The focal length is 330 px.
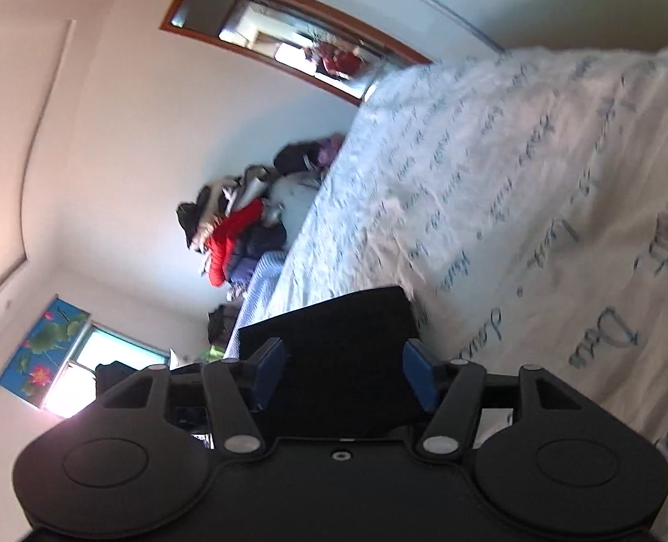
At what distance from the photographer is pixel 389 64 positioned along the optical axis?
3.21m

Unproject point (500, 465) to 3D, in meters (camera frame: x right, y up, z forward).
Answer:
(0.029, -0.035, 0.047)

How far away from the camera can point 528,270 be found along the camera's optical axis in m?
0.17

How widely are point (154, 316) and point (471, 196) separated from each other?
3.67 meters

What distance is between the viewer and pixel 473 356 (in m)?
0.18

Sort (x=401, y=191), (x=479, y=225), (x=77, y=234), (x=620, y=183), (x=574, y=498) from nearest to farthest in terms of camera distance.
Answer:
(x=574, y=498), (x=620, y=183), (x=479, y=225), (x=401, y=191), (x=77, y=234)

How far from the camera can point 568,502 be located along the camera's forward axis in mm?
34

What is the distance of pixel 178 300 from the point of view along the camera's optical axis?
3241 millimetres

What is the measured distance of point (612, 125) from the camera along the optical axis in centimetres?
11.9

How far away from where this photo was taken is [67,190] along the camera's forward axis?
2.42 metres

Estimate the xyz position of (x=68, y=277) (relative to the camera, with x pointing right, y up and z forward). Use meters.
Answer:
(-2.977, -0.064, 2.889)

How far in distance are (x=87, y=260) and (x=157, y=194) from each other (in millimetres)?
1238

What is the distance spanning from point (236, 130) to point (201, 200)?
62.3 cm

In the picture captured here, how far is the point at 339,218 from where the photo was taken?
586 mm

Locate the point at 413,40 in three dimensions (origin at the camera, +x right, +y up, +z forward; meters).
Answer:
(0.319, 0.963, 1.125)

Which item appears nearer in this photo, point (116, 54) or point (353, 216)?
point (353, 216)

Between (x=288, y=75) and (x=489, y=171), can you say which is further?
(x=288, y=75)

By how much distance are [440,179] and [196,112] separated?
2618mm

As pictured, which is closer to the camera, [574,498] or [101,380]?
[574,498]

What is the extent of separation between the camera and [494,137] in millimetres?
229

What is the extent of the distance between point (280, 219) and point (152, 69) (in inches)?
66.93

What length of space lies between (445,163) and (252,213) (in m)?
2.14

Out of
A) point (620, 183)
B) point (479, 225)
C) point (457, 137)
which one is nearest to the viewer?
point (620, 183)
